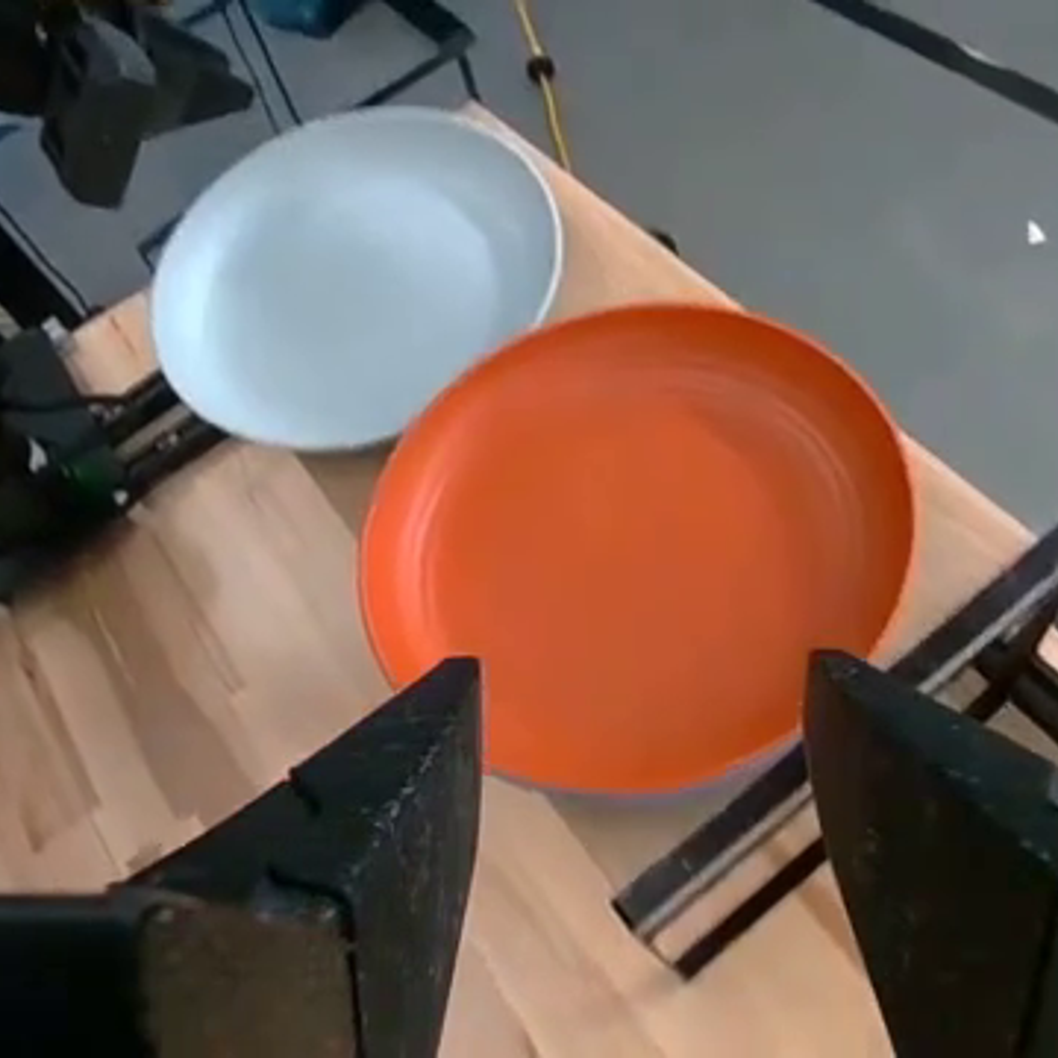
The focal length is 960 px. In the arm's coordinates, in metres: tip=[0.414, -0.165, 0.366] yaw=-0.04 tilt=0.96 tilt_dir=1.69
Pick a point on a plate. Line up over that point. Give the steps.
Plate: pixel (365, 251)
Going straight down, the gripper lands at: (770, 1037)
Offset right in the image ≈ -0.150 m
Offset up in the image ≈ 0.327 m
Image right, in the arm's axes = (cos(yaw), sin(yaw)) = (cos(-0.04), sin(-0.04)) = (0.999, -0.040)
Image up, in the arm's axes = (-sin(yaw), cos(yaw)) = (0.040, 0.999)
Move = offset right × image right + offset up × image up = -0.150 × (0.999, -0.040) + 0.327 × (0.040, 0.999) = (-0.137, 0.333) m
New position = tip + move = (0.414, -0.165) + (-0.137, 0.333) = (0.277, 0.168) m
Length of the move = √((-0.137)² + 0.333²) = 0.360 m
Lined up before moving (within 0.02 m)? 0.360 ≥ 0.02, so no
